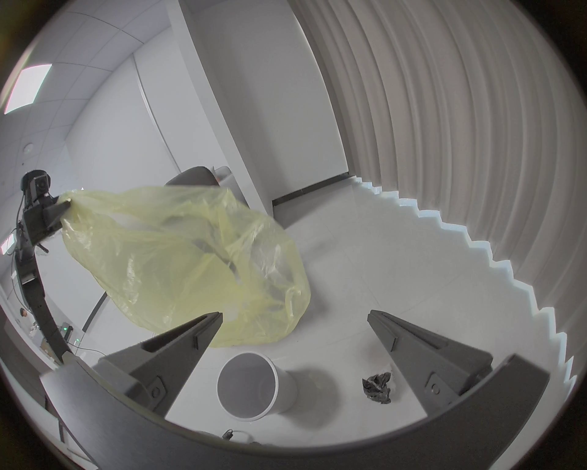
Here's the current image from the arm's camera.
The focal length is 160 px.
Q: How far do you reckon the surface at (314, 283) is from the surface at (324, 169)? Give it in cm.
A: 157 cm
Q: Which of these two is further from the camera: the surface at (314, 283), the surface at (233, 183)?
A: the surface at (233, 183)
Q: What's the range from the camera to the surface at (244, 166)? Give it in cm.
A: 113 cm
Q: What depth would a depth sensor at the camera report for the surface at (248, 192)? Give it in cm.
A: 124 cm
